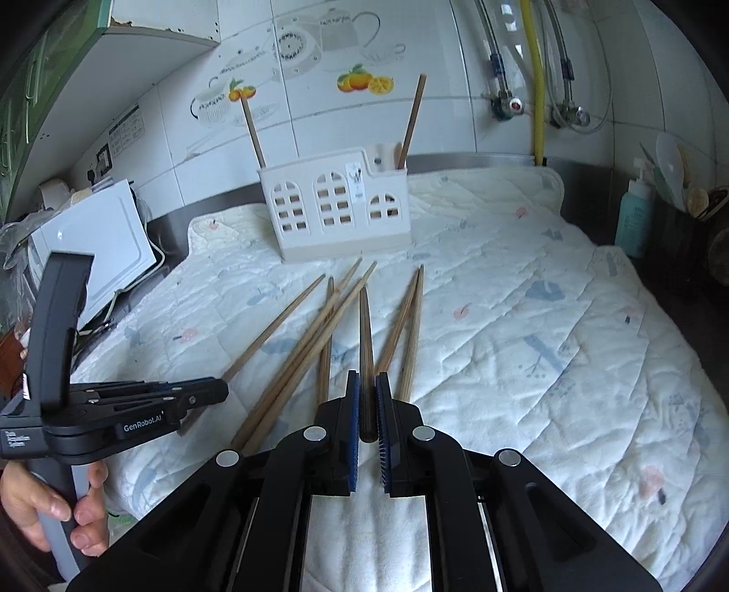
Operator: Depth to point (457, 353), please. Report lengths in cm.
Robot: 20.1 cm
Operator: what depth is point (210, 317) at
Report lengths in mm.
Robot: 302 mm
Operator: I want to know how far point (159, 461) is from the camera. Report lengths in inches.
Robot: 5.7 in
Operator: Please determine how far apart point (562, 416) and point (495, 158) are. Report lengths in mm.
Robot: 442 mm
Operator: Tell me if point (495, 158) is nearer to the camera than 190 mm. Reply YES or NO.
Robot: NO
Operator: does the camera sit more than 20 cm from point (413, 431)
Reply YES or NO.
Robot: NO
